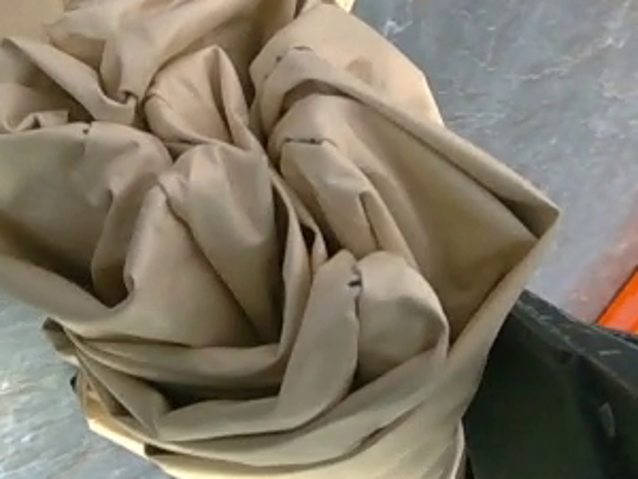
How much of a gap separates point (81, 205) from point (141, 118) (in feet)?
0.05

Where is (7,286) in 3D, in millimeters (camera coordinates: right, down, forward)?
(-43, 7, 112)

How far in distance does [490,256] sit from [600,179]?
310 millimetres

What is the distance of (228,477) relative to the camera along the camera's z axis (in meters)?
0.12

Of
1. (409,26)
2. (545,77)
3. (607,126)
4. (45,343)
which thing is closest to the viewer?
(45,343)

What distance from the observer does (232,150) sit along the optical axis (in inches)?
4.17

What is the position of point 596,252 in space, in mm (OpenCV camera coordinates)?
(152, 6, 484)

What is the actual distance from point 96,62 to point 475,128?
181mm

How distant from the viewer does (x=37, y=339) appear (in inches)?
6.71

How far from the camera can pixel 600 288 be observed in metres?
0.54

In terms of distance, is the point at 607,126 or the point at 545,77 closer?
the point at 545,77

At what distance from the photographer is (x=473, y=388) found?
123mm

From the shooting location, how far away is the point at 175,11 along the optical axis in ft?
0.36

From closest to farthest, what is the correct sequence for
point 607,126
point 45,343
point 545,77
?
point 45,343 < point 545,77 < point 607,126

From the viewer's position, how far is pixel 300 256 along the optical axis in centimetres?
10.6

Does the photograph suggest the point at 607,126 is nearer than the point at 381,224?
No

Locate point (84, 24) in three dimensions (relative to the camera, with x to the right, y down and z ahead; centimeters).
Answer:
(-3.2, -2.9, 10.8)

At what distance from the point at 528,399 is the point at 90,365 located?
0.06 metres

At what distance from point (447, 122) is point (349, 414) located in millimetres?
160

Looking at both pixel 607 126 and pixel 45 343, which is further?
pixel 607 126

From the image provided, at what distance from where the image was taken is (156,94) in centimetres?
10.7

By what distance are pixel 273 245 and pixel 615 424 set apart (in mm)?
44

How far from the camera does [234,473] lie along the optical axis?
120mm
